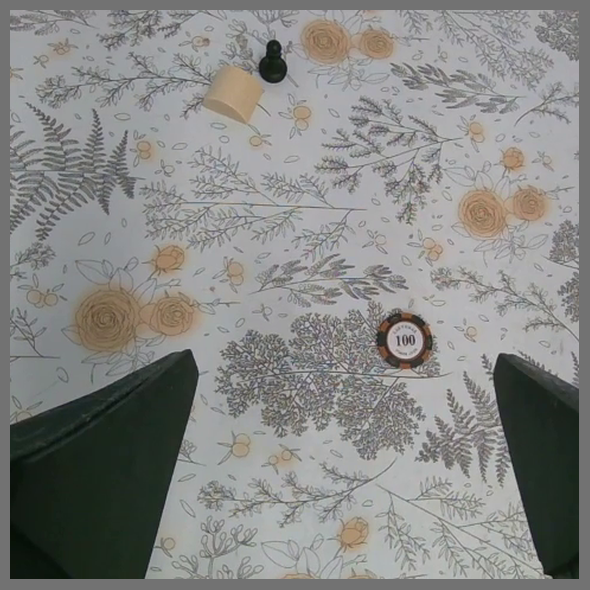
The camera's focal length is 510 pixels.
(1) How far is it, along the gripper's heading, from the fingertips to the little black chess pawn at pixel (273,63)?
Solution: 11.4 in.
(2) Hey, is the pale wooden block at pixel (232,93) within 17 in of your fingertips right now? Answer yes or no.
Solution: Yes.
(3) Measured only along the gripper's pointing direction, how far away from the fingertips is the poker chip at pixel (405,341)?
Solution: 5.0 in.
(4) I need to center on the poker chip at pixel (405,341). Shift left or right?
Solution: Right.
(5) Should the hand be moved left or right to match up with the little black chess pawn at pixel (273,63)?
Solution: Left.
